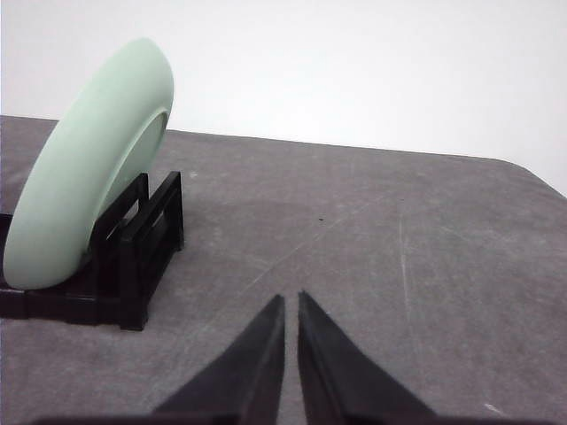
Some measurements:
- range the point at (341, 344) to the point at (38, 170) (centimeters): 18.8
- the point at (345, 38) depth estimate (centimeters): 65.5
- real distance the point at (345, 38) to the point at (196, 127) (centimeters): 29.8
